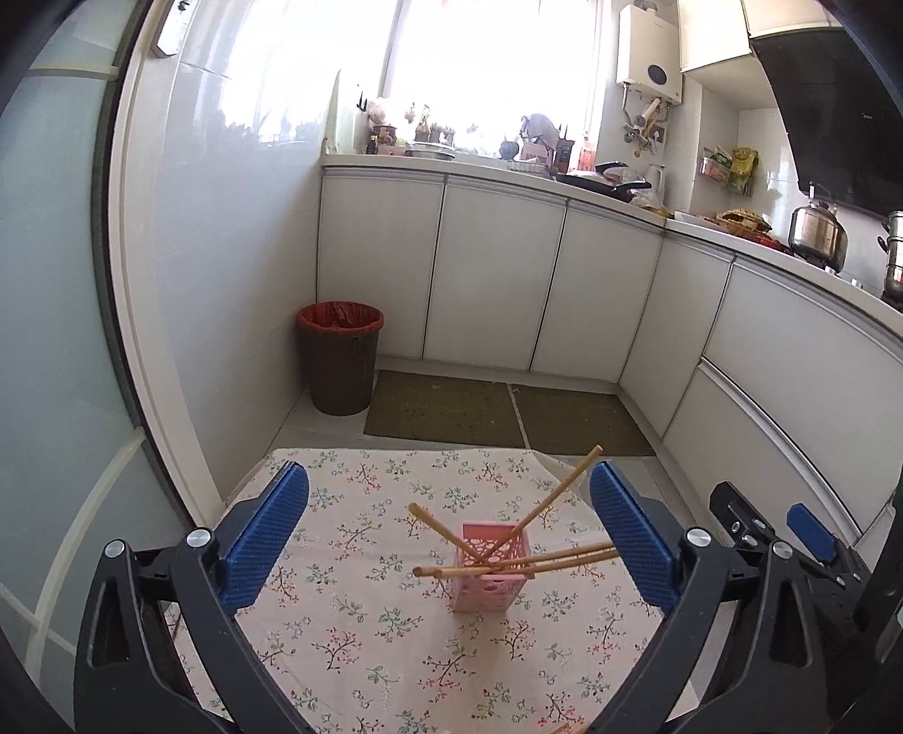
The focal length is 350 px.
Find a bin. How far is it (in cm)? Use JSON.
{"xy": [340, 332], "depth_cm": 89.0}
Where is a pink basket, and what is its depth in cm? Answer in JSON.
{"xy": [494, 592], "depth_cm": 31.9}
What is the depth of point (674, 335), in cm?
98.5
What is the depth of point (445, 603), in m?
0.350
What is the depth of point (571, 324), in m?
1.209
